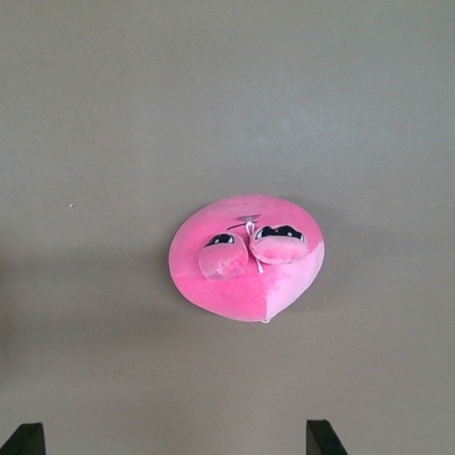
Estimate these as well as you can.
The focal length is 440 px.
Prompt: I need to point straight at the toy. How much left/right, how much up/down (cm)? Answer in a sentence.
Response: Move 5.2cm to the right and 4.0cm up to align with the toy.

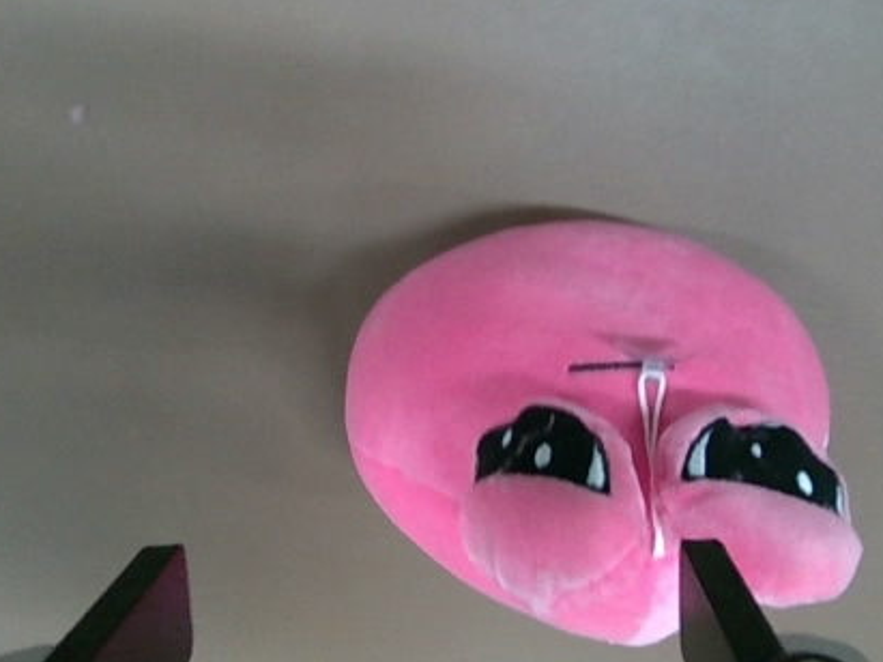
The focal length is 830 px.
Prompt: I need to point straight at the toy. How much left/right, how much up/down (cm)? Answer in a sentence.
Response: Move 4.0cm to the right and 0.6cm up to align with the toy.

